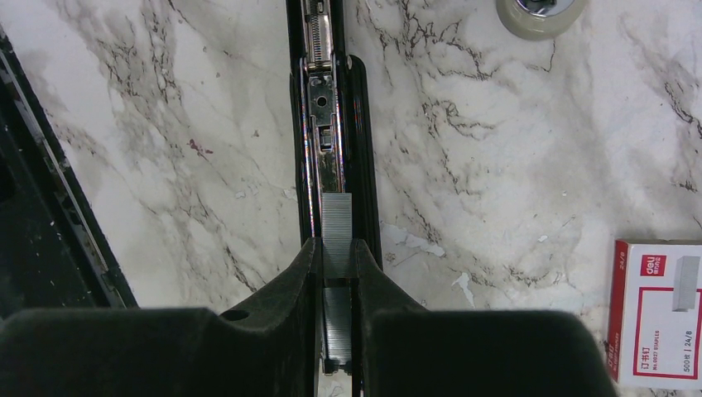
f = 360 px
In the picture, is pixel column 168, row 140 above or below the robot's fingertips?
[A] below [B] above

[B] above

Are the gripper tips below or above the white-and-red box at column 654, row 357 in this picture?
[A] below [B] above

[B] above

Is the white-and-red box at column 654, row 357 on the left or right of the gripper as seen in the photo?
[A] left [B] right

[B] right

